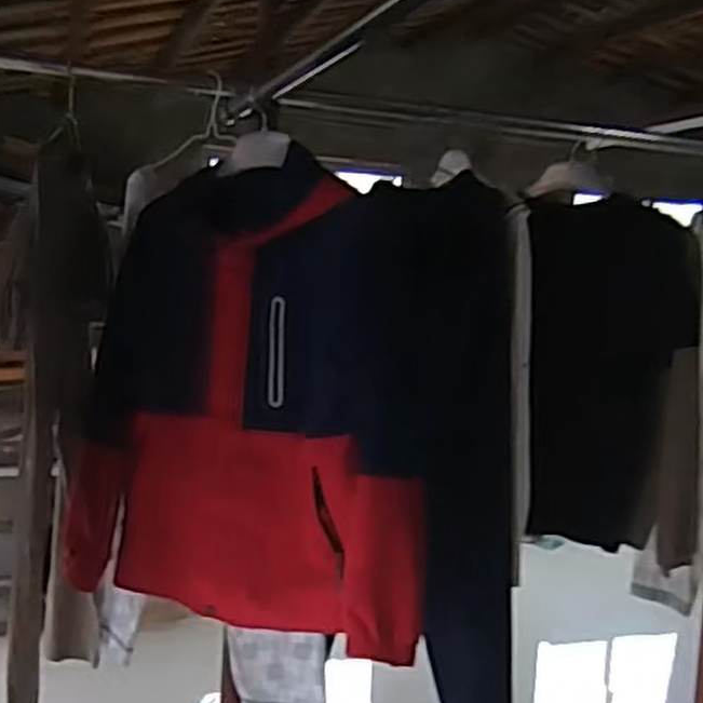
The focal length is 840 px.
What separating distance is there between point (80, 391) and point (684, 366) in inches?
43.79

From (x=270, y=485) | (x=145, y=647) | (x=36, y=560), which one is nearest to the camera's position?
(x=36, y=560)

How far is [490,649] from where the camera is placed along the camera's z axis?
4.700ft

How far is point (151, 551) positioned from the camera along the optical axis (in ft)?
4.611

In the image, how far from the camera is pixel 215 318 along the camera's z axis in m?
1.327

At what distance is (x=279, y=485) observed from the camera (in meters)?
1.309

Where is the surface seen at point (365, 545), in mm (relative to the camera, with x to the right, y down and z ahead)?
(18, 272, 1185)

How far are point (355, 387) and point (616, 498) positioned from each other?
2.618ft

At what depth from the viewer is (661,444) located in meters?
1.690

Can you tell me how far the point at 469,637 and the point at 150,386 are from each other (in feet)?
2.214

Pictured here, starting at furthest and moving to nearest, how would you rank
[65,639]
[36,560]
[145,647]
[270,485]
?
1. [145,647]
2. [65,639]
3. [270,485]
4. [36,560]

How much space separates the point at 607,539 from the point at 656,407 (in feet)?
1.005

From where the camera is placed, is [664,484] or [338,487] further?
[664,484]

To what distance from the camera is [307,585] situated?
129.1 centimetres

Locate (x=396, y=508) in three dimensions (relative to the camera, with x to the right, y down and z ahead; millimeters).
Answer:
(62, 220, 1191)

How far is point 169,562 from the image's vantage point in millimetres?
1389

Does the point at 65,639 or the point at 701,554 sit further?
the point at 701,554

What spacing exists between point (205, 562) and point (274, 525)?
14.9 centimetres

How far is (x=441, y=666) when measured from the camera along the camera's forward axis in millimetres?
1479

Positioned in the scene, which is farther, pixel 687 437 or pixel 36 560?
pixel 687 437

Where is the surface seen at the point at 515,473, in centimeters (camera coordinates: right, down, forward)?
(27.8, 20.8, 146.0)

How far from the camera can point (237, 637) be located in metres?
1.453

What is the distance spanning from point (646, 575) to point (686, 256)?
89.5 cm
